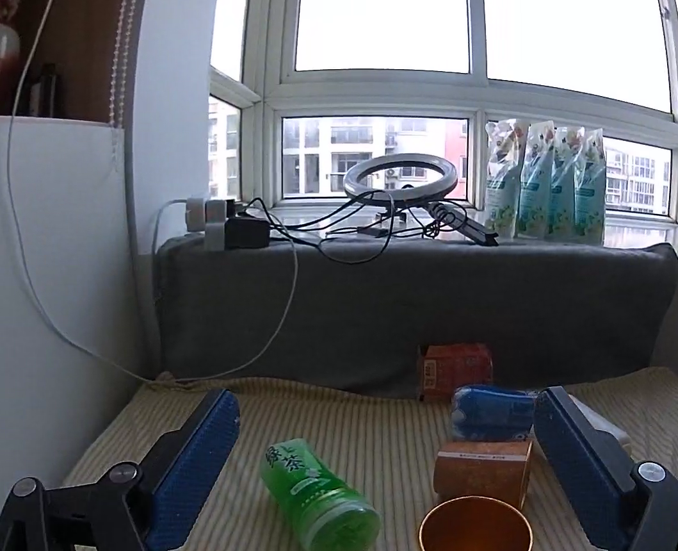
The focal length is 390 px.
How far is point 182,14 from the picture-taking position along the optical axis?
593 millimetres

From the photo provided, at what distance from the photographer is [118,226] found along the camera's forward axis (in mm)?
527

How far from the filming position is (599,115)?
43.43 inches

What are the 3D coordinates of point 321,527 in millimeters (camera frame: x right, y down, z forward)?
(-18, 179, 241)

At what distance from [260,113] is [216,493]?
1143mm

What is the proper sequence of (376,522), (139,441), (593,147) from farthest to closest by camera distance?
(593,147) → (139,441) → (376,522)

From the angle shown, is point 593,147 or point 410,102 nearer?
point 593,147

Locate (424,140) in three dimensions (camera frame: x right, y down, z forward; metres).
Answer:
(0.277, -0.454, 1.246)

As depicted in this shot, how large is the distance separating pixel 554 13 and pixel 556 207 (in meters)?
1.003

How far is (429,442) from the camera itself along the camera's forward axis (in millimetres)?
409

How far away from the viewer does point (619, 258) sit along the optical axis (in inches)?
19.26

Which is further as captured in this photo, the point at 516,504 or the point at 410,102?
the point at 410,102

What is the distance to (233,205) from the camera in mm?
585

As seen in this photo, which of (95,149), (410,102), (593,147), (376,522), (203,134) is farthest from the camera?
(410,102)

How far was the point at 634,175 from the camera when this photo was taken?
116.5 cm

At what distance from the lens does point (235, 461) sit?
0.382 m

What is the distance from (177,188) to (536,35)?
4.206 ft

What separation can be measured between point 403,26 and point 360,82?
264 mm

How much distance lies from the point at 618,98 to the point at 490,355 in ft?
4.321

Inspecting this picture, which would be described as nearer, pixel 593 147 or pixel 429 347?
pixel 429 347

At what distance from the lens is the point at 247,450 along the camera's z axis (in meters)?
0.402

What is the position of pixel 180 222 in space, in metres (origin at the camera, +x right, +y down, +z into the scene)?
(-0.283, -0.093, 0.658)

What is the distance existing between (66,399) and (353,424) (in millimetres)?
369
